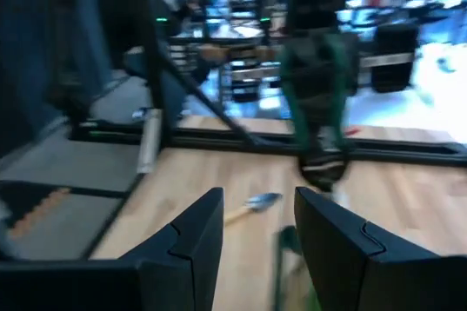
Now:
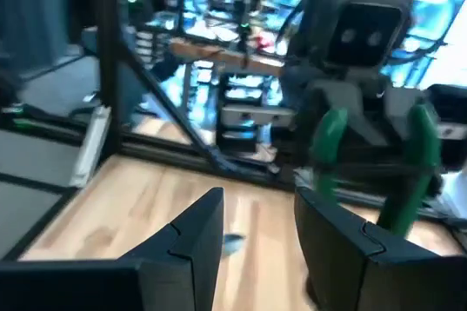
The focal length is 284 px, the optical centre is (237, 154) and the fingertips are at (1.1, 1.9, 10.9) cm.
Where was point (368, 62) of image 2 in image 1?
[325, 23]
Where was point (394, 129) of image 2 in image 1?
[335, 64]
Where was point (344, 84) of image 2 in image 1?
[303, 40]
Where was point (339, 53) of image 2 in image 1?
[301, 21]
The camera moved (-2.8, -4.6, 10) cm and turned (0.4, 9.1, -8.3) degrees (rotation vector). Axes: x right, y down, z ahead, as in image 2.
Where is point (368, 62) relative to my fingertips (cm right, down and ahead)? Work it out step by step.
Match in image 1: (325, 23)
Lens distortion: small
Without the rotation = (325, 23) rotated by (-0.4, -9.1, 8.3) degrees = (294, 41)
Parallax in x = 294 - 368 = -74 px
Pixels from centre = 294 - 237 = 57 px
Depth = (focal length * move right - pixels from centre * move ahead) / parallax = (284 * (-2.8) - 57 * 10) / (-74) = (-795.2 - 570) / (-74) = -1365.2 / (-74) = 18.4 cm
Right of the camera ~ 8.6 cm
Down from the camera ~ -6.1 cm
Offset = (right, down, depth) - fingertips = (8.6, -6.1, 18.4) - (1.1, 1.9, 10.9) = (7.5, -8.0, 7.5) cm
Between the fingers? no
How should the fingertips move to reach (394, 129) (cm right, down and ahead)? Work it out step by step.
Match in image 1: (335, 64)
Lens distortion: small
Without the rotation = (335, 64) rotated by (-0.4, -9.1, 8.3) degrees = (298, 81)
Parallax in x = 298 - 394 = -96 px
Pixels from centre = 298 - 237 = 61 px
Depth = (focal length * move right - pixels from centre * move ahead) / parallax = (284 * (-2.8) - 61 * 10) / (-96) = (-795.2 - 610) / (-96) = -1405.2 / (-96) = 14.6 cm
Right of the camera = (x - centre x) * depth / focal length = (394 - 237) * 14.6 / 284 = 8.1 cm
Down from the camera = (y - centre y) * depth / focal length = (129 - 154) * 14.6 / 284 = -1.3 cm
Offset = (right, down, depth) - fingertips = (8.1, -1.3, 14.6) - (1.1, 1.9, 10.9) = (7.0, -3.2, 3.7) cm
Between the fingers? no
